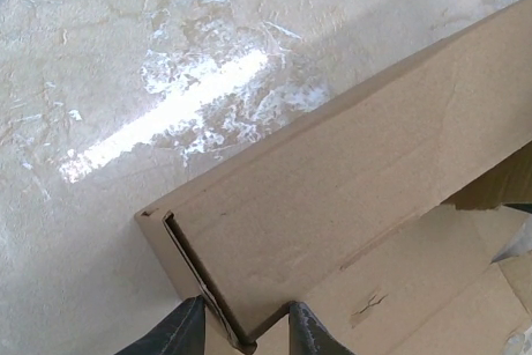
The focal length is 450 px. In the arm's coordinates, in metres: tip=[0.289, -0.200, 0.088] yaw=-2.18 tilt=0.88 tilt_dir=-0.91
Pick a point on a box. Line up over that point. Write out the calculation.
Box: pixel (474, 123)
Spot straight below the gripper: (245, 308)
Gap right in the image ≈ 0.085 m
Gap up in the image ≈ 0.065 m
Image right, in the arm's axes = (cos(yaw), sin(yaw)) = (cos(-2.18), sin(-2.18)) = (-0.572, -0.820)
Image up, in the arm's axes = (-sin(yaw), cos(yaw)) = (0.820, -0.572)
Move = gap right × image right + gap up × image up = 0.085 × (-0.572, -0.820) + 0.065 × (0.820, -0.572) = (0.005, -0.107) m
New position = tip + move = (0.289, -0.200) + (0.005, -0.107) = (0.294, -0.307) m
Distance to move = √(0.005² + (-0.107)²) = 0.107 m
Lined up before the move (within 0.02 m)? 0.107 ≥ 0.02, so no
